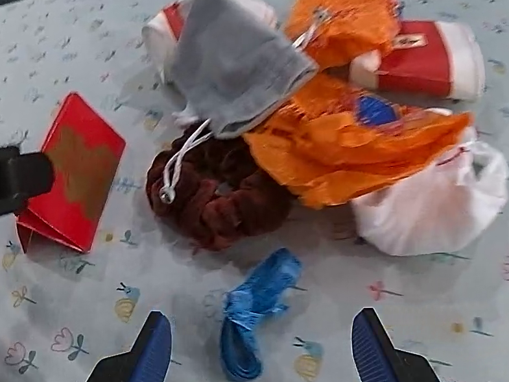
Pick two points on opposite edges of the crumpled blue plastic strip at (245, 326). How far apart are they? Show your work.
Physical size ≈ 6.3 cm
Opposite edges: (227, 375), (276, 250)
Size in pixels = sqrt((276 - 227)^2 + (375 - 250)^2) = 134 px
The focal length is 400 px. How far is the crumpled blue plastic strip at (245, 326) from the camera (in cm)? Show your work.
Depth = focal length * physical size / size in pixels = 400 * 6.3 / 134 = 18.8 cm
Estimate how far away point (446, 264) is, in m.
0.194
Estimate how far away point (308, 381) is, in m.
0.172
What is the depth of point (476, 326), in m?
0.174
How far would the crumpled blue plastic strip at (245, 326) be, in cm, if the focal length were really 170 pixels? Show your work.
Depth = focal length * physical size / size in pixels = 170 * 6.3 / 134 = 8.0 cm
